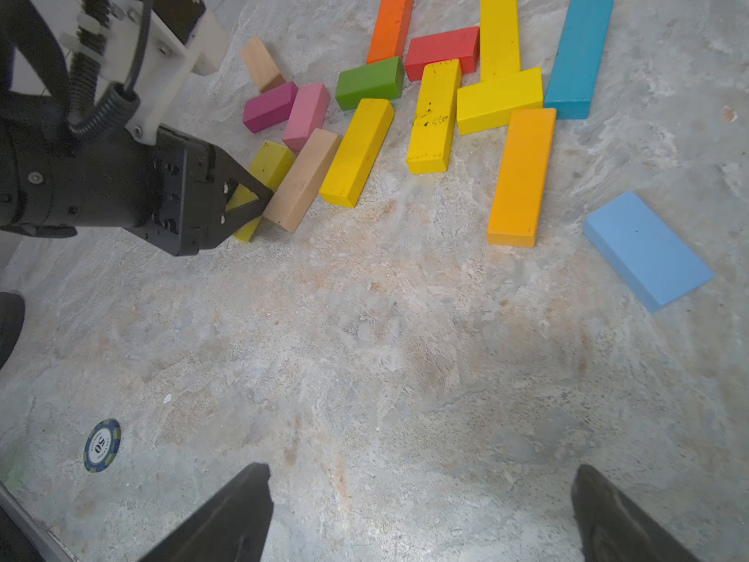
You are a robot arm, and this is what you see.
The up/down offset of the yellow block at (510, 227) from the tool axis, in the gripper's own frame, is 36 mm up.
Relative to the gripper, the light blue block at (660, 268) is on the right.
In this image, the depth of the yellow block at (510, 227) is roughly 198 mm.
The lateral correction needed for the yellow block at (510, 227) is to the right.
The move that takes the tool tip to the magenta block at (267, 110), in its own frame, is 158 mm left, 103 mm up and 308 mm forward.
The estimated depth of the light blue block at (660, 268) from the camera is 164 mm.
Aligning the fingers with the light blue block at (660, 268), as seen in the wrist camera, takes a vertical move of 27 mm up.
